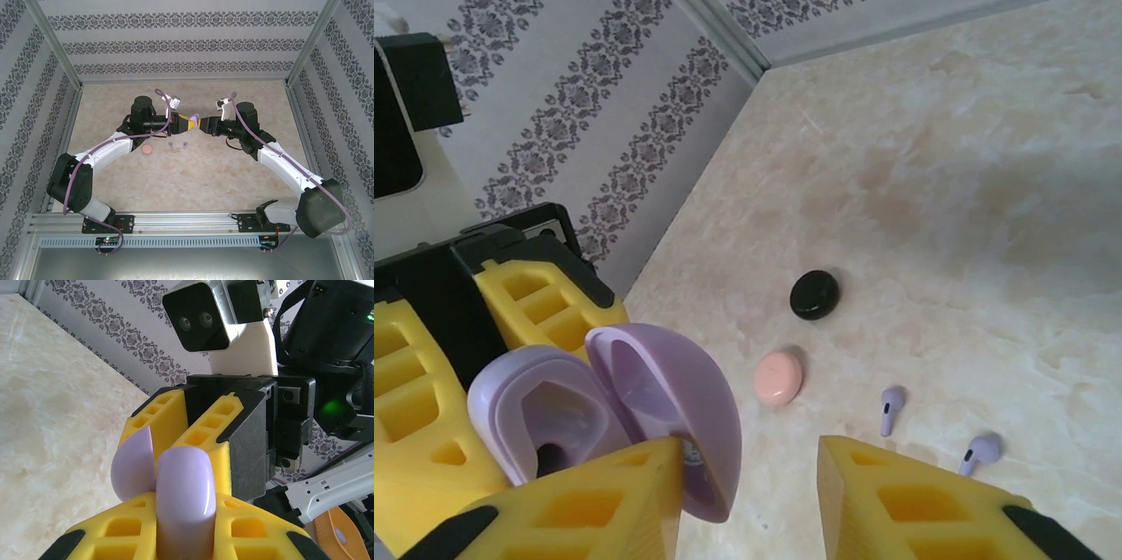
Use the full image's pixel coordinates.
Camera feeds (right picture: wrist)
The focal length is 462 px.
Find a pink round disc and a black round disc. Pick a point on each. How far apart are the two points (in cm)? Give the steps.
Pink round disc: at (778, 377), depth ≈ 39.9 cm
Black round disc: at (815, 296), depth ≈ 41.5 cm
Offset across the image ≈ 7.9 cm
Depth offset = 41.5 − 39.9 = 1.6 cm
Total distance = √(offset across the image² + depth offset²) = √(7.9² + 1.6²) = 8.1 cm
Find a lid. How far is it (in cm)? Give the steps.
Location: (666, 397)
Opposite edges: (632, 323), (730, 509)
Span in the image = √((730 − 632)² + (509 − 323)²) = 210 px
True span ≈ 4.3 cm
Distance from the camera = focal length × true span / span in the image = 462 × 4.3 / 210 = 9.5 cm
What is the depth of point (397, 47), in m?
0.115
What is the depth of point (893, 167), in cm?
45.3
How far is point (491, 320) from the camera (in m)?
0.138
